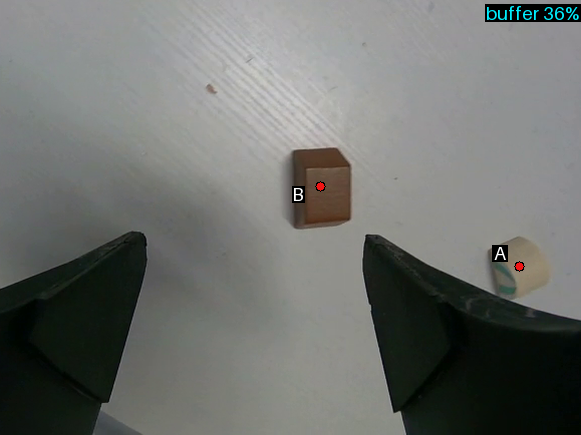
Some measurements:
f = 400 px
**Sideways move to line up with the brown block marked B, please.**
About 3.7 centimetres right.

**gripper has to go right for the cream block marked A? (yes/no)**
Yes

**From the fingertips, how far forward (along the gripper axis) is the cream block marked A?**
About 6.1 centimetres along the axis.

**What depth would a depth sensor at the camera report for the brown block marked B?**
Its depth is about 23.7 centimetres.

